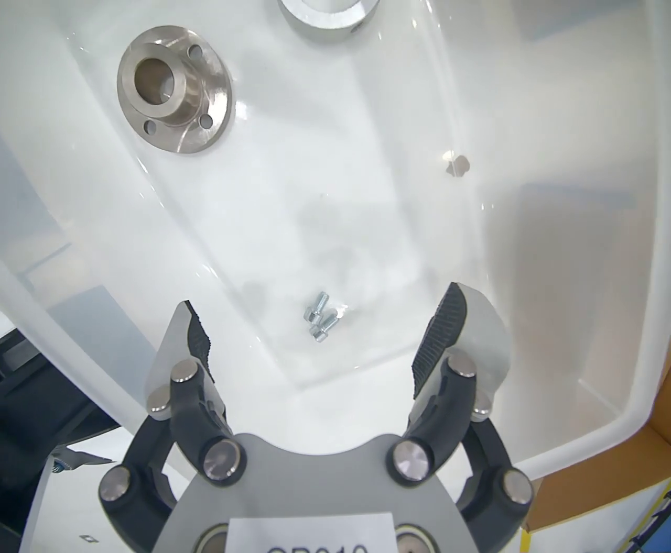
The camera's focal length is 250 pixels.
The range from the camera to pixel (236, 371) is 20.8 centimeters.
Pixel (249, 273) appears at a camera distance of 17.8 centimeters.
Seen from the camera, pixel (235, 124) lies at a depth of 14.0 centimeters.
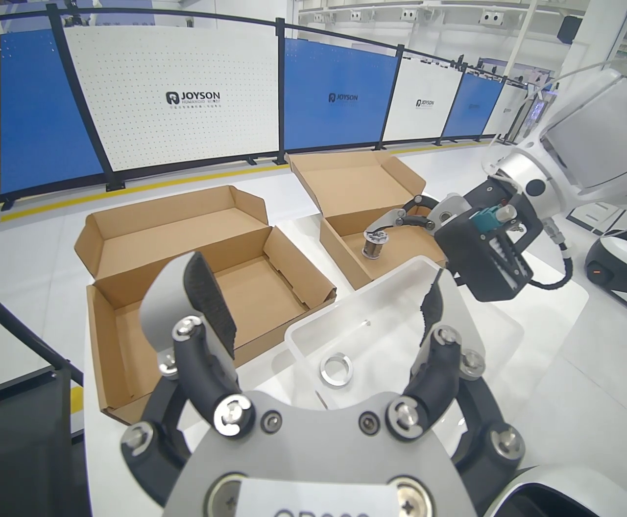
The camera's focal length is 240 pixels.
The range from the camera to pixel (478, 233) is 16.1 centimeters.
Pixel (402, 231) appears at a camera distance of 63.5 centimeters.
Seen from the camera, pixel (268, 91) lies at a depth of 184.2 centimeters.
